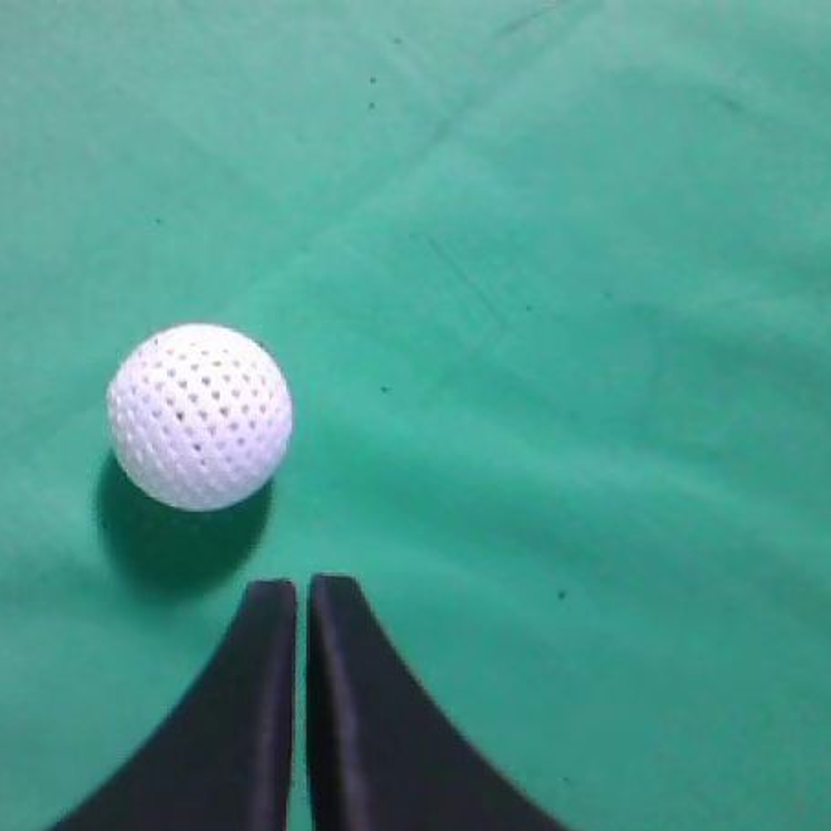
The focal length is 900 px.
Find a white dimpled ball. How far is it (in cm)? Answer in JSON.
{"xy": [200, 402], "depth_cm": 17.5}
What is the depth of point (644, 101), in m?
0.23
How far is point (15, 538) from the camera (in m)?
0.21
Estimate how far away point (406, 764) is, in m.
0.07
